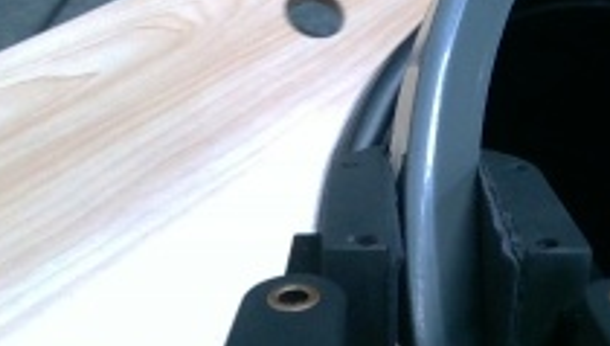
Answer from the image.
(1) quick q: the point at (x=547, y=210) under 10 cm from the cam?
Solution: yep
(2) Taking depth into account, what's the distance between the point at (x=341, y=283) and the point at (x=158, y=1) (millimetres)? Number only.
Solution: 471
